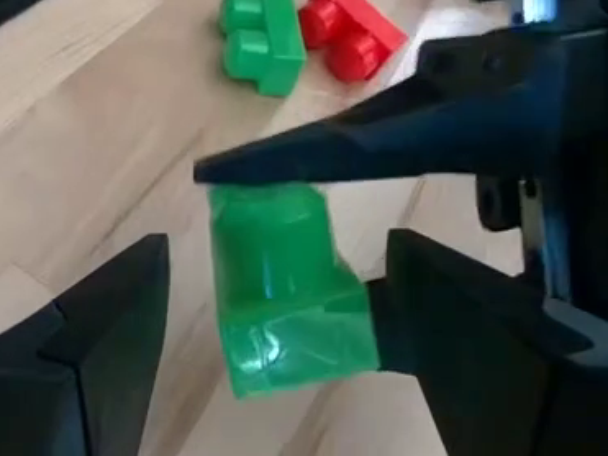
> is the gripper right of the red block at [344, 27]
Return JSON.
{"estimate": false}
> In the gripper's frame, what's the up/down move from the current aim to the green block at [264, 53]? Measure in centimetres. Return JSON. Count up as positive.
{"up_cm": 1}
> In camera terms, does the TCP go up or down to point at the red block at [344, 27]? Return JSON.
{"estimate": "up"}
